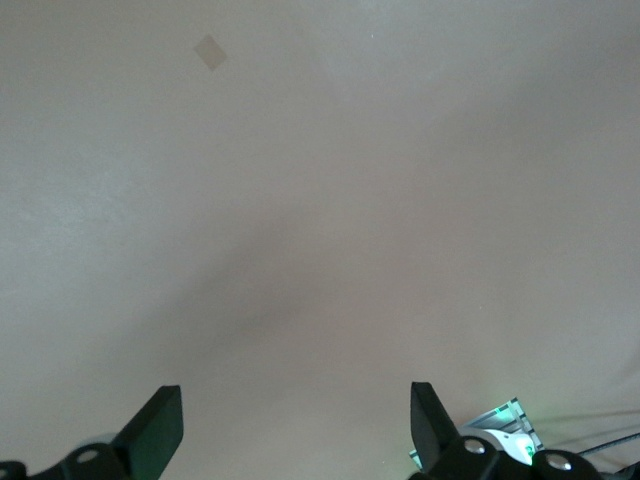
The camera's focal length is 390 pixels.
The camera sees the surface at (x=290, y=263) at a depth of 50.2 cm.
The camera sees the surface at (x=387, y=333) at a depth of 54.7 cm.
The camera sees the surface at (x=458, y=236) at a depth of 50.5 cm.
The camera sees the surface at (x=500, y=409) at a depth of 60.9 cm.
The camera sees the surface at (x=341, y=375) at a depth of 56.5 cm.
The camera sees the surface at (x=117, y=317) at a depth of 51.0 cm.
